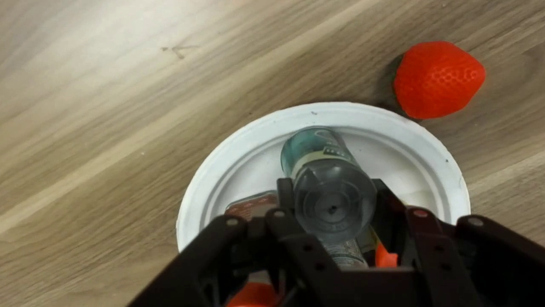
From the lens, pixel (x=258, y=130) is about 201 millimetres away.
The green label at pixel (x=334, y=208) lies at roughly 152 millimetres from the camera.
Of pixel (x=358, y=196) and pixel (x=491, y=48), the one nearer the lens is pixel (x=358, y=196).
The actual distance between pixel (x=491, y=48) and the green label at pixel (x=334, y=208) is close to 156 millimetres.
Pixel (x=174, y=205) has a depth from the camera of 246 millimetres.
